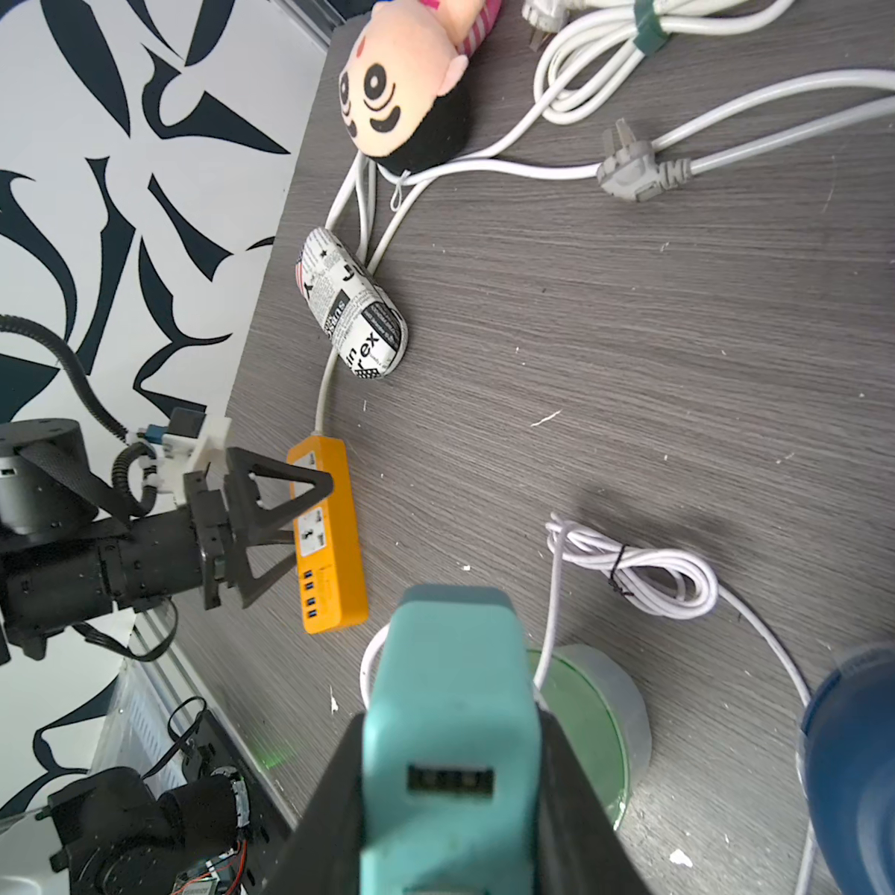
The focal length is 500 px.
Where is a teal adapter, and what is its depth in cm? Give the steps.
Position in the image: (453, 722)
Opposite edges: (363, 739), (541, 744)
Span in the image = √((541 - 363)² + (744 - 739)²) = 178 px
Actual span ≈ 2.6 cm
Distance from the camera = focal length × actual span / span in the image = 500 × 2.6 / 178 = 7.3 cm
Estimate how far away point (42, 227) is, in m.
0.49
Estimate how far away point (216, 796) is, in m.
0.46
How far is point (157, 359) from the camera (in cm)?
59.2
